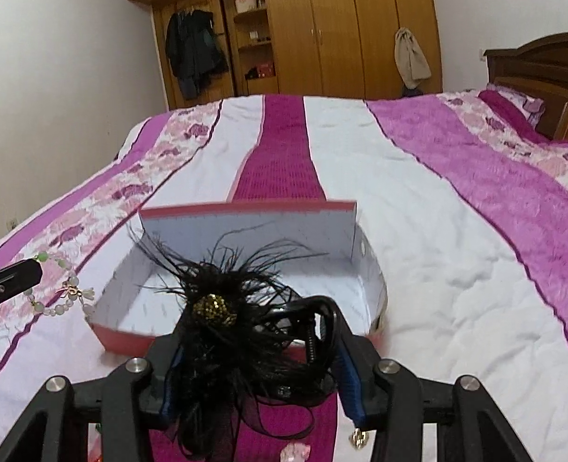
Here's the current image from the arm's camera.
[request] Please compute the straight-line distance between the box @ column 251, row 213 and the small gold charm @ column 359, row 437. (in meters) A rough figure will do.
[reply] That's roughly 0.25 meters.
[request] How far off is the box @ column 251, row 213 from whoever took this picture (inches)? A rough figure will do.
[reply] 13 inches or so.
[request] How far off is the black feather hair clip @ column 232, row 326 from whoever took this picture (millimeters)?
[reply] Around 96 millimeters.
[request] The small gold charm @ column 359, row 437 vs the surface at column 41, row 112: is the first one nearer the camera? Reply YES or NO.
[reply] YES
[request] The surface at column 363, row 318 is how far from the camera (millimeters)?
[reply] 270 millimeters from the camera.
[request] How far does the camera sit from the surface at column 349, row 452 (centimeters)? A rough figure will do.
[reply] I'd say 16 centimeters.
